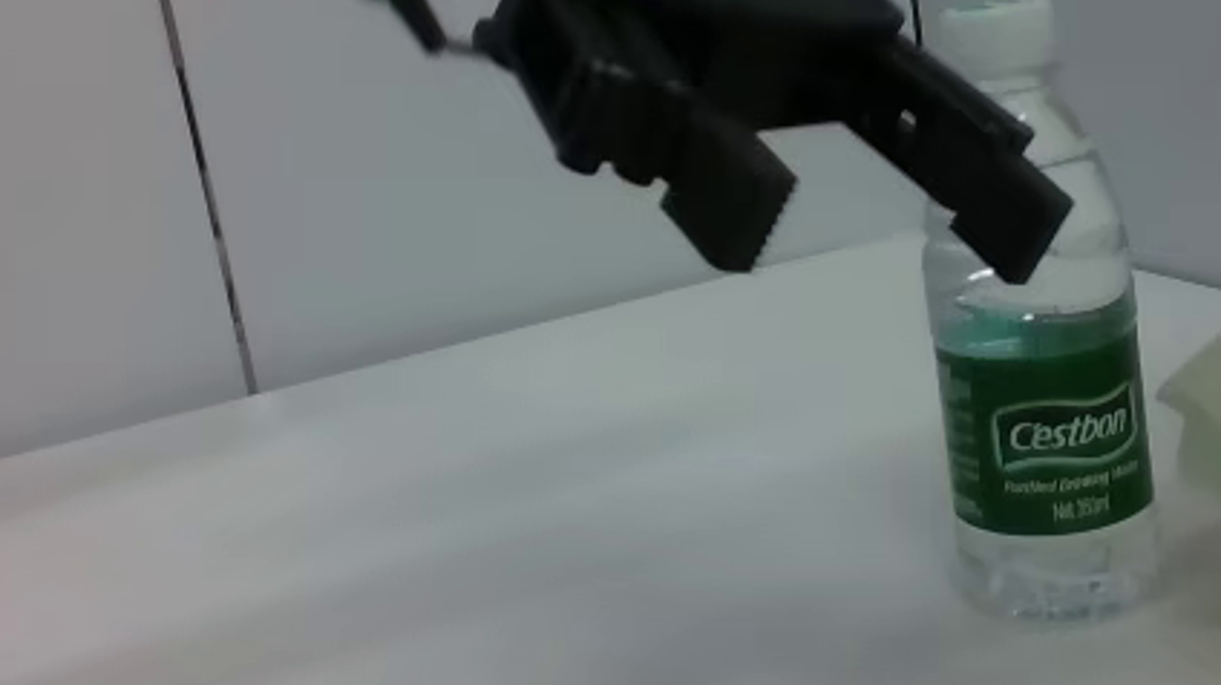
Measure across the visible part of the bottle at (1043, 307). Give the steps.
Physical size ≈ 5.8 cm
Opposite edges: (931, 321), (1137, 297)
Apparent size = sqrt((1137 - 931)^2 + (321 - 297)^2) = 207 px
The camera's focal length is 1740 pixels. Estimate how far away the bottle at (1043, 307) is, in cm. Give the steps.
Depth = focal length * physical size / apparent size = 1740 * 5.8 / 207 = 48.8 cm
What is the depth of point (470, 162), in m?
0.92
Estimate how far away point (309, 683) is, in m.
0.54
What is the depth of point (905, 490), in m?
0.62
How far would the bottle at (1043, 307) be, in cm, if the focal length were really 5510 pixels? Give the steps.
Depth = focal length * physical size / apparent size = 5510 * 5.8 / 207 = 154.4 cm
